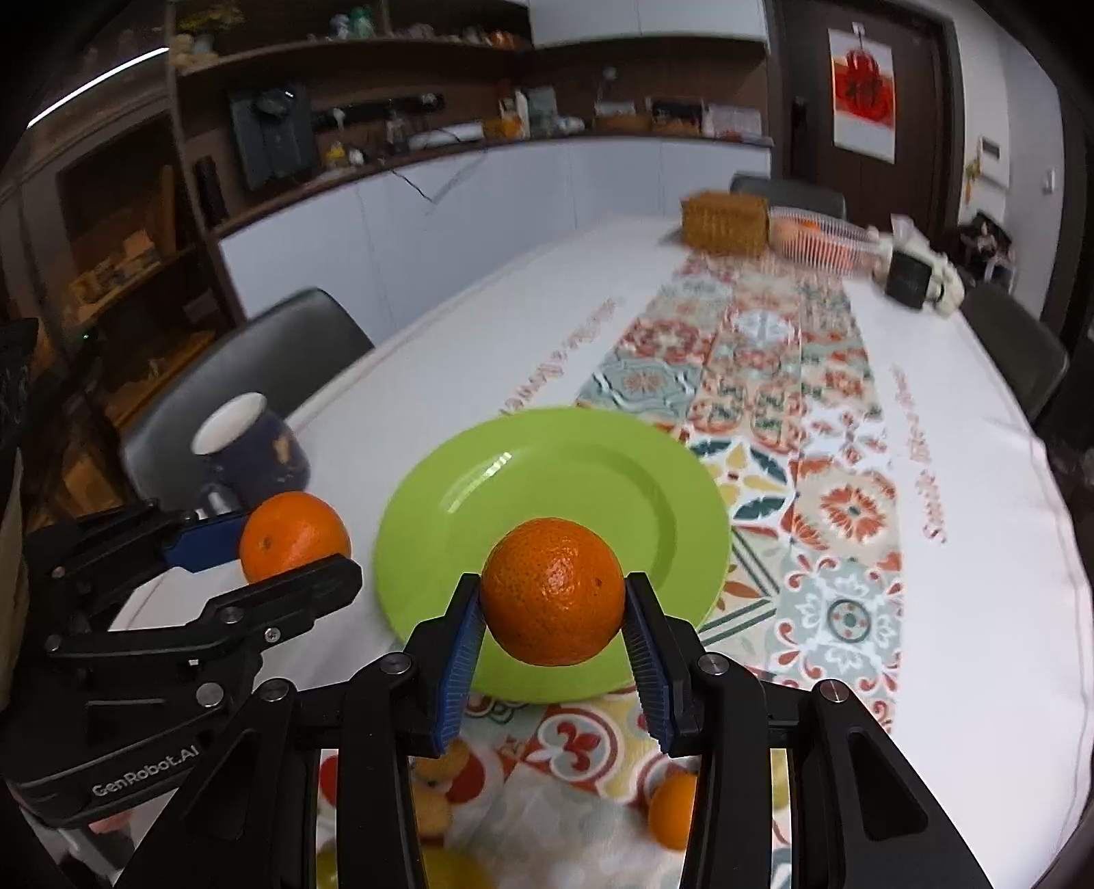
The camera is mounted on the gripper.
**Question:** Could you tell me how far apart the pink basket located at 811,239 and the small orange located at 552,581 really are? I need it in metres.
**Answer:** 0.824m

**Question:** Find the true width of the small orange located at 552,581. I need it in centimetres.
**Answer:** 3.9cm

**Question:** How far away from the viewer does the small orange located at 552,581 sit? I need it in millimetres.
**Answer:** 103mm

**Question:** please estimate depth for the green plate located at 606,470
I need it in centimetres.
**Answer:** 29.8cm

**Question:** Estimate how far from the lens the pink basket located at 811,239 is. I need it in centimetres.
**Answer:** 59.0cm

